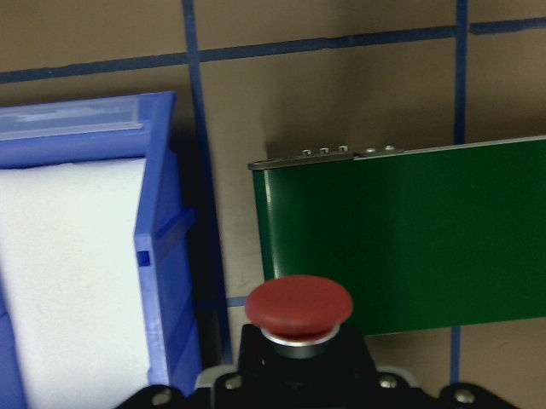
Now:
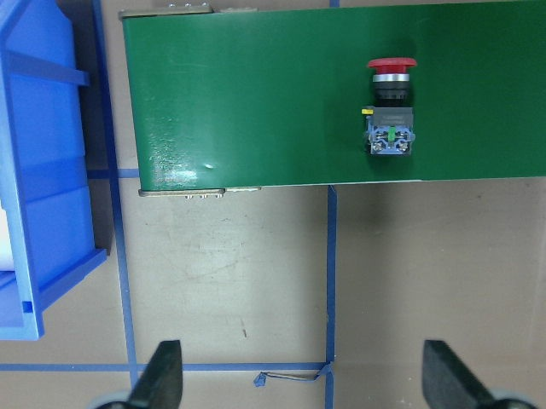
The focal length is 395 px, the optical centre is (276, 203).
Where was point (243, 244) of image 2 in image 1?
hidden
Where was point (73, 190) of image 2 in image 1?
[189, 333]
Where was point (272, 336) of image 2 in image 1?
out of view
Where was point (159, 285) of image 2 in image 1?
out of view
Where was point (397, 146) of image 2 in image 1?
out of view
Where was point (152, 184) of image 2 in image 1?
hidden
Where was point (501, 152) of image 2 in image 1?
out of view
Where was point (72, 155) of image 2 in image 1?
[186, 299]
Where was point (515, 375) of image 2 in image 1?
out of view
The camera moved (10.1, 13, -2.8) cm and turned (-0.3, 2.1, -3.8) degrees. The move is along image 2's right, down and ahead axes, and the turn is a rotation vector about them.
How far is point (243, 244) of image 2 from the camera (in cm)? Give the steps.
In image 1: hidden, so can't triangulate
Depth ≈ 44.7 cm
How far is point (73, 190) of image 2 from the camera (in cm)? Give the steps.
In image 1: (189, 333)
Lens distortion: small
Corrected for the turn = (189, 333) rotated by (0.3, -2.1, 3.8) degrees = (165, 325)
Shift in y = 325 - 190 = 135 px
Pixels from centre = 325 - 203 = 122 px
Depth = (focal length · move down - pixels from centre · move ahead) / shift = (395 · 13 - 122 · (-2.8)) / 135 = (5135 - (-341.6)) / 135 = 5476.6 / 135 = 40.6 cm
